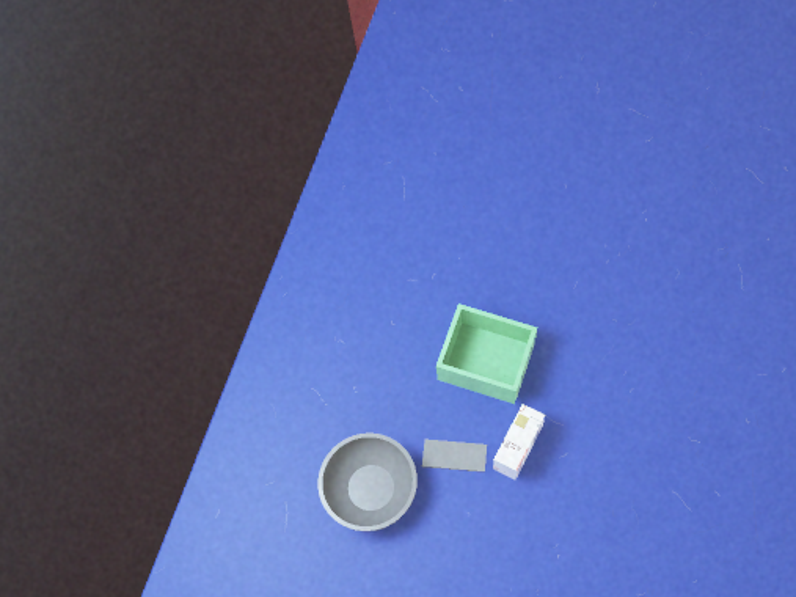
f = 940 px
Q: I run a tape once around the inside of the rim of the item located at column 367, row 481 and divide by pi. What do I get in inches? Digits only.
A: 3.3
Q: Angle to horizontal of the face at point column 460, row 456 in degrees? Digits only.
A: 0
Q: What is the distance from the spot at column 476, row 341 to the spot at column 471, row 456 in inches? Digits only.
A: 4.7
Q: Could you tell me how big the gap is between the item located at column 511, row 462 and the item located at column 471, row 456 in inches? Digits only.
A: 0.3
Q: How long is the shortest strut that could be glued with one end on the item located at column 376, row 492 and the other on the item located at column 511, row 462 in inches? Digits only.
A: 2.9
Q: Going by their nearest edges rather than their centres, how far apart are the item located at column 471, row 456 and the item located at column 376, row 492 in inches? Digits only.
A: 0.6
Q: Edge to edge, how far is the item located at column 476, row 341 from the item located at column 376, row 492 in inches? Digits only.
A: 3.2
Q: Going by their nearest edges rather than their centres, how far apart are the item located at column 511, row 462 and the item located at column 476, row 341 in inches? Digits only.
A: 0.5
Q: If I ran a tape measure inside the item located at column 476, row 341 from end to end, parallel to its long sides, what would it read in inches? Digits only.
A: 2.9
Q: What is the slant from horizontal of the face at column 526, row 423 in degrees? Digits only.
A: 0
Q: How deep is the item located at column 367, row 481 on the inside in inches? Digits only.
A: 1.2
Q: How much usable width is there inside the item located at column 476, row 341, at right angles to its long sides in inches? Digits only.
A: 2.4
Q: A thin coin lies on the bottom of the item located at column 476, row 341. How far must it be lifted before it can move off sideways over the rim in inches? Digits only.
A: 1.5
